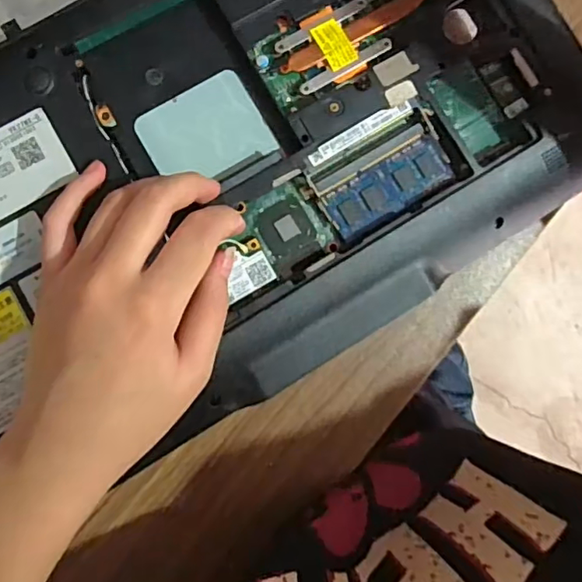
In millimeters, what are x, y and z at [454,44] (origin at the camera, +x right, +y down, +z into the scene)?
(86, -133, 295)

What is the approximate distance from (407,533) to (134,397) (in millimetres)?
154

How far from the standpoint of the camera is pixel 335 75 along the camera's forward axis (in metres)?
0.277

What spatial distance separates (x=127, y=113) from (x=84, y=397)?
0.452 ft

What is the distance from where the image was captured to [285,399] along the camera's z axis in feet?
1.020

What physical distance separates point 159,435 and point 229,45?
0.188 m

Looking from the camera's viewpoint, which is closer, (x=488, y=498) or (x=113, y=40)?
(x=113, y=40)

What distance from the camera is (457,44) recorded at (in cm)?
29.6

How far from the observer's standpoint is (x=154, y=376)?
8.41 inches

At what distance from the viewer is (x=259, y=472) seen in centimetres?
31.6

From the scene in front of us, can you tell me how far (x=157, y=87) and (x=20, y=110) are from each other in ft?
0.230

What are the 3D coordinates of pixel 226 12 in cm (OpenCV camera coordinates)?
(-3.2, -14.1, 25.6)

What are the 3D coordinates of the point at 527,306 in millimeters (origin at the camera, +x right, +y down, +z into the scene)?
(453, 11, 1234)

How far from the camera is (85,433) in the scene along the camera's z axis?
0.212 metres

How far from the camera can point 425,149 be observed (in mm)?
294

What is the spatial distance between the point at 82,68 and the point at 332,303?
168mm

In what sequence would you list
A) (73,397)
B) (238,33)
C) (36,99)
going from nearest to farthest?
1. (73,397)
2. (36,99)
3. (238,33)

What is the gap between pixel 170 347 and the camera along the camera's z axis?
0.217m

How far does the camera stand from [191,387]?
0.238 m

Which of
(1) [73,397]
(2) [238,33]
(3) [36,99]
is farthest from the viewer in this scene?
(2) [238,33]

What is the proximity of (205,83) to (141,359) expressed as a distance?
146mm

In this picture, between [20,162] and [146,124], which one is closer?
[20,162]
